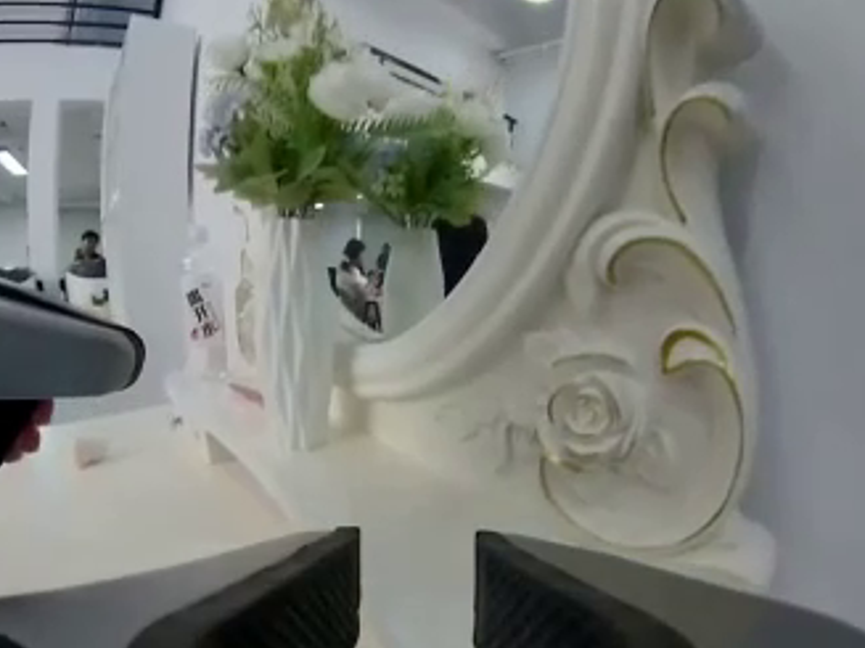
The width of the white vase located at <300, 310> is 6cm.
At full length, the white vase located at <300, 310> measures close to 21cm.
The white vase located at <300, 310> sits 33cm from the camera.
